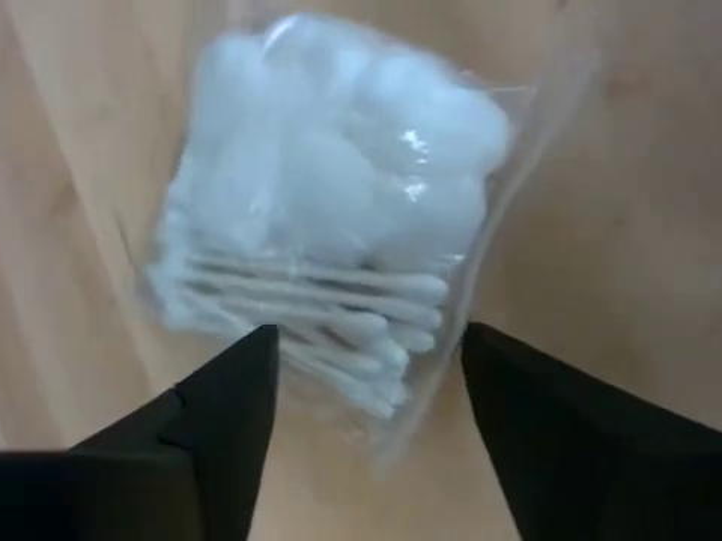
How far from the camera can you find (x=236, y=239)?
0.417 feet

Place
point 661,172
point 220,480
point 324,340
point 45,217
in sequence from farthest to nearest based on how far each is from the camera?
point 45,217 → point 324,340 → point 661,172 → point 220,480

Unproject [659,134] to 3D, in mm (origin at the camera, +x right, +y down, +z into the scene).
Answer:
(60, -28, 102)

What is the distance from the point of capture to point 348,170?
0.12 metres

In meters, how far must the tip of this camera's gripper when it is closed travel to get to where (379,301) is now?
0.01

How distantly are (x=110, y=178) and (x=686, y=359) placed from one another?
0.16 metres

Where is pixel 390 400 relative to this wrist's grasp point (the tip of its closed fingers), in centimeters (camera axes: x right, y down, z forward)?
(0.2, 1.3, 0.8)

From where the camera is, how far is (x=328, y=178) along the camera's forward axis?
118mm

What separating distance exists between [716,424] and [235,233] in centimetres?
11.4

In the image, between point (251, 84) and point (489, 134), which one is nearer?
point (489, 134)

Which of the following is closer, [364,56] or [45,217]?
[364,56]

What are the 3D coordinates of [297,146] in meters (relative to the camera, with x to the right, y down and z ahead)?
(-0.016, -0.031, 0.123)

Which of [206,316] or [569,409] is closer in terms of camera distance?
[569,409]

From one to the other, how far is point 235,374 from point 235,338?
0.06m

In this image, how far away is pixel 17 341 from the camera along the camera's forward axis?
0.546 ft

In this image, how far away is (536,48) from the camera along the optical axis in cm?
10.9

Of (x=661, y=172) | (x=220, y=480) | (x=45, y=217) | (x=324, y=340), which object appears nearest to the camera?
(x=220, y=480)

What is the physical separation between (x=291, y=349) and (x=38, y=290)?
10.0 centimetres

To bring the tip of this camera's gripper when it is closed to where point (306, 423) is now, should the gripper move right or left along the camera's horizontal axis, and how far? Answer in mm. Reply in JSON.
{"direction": "left", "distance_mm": 20}

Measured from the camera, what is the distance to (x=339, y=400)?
124 millimetres

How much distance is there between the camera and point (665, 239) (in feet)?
0.34

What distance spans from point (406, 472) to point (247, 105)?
0.10 m

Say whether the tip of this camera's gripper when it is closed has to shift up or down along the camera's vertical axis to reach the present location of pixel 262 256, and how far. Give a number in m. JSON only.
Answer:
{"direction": "up", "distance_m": 0.022}

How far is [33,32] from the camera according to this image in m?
0.16

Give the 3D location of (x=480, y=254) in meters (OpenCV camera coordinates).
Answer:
(0.027, -0.004, 0.114)

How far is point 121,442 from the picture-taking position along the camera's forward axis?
0.06 meters

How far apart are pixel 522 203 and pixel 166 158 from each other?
0.10m
